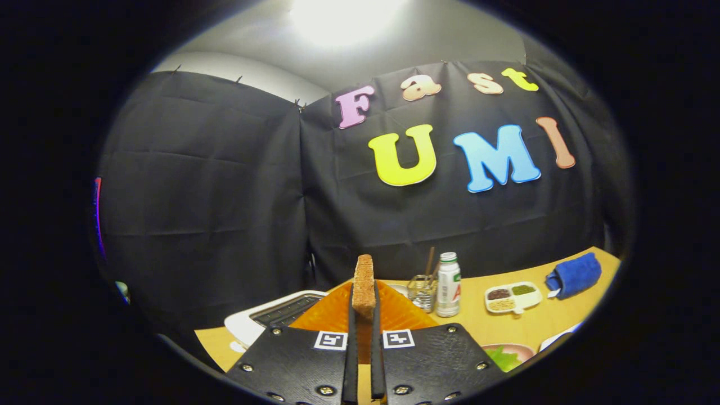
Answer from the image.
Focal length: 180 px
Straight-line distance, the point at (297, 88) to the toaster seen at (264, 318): 82.1 in.
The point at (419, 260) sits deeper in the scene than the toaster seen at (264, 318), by 21.5 in.
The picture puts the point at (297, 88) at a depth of 54.9 in.
